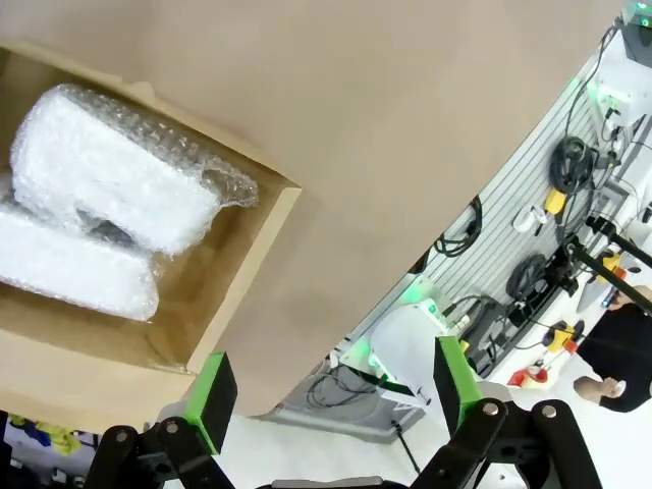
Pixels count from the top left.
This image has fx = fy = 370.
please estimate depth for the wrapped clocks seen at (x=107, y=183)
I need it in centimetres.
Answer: about 19.2 centimetres
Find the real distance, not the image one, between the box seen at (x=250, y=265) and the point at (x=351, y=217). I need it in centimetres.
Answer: about 16.2 centimetres
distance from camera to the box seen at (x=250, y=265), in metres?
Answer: about 0.256 metres
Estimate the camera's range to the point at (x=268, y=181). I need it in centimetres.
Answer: about 24.7 centimetres
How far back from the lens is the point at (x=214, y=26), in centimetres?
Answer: about 23.8 centimetres
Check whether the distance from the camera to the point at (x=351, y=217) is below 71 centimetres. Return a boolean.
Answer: true
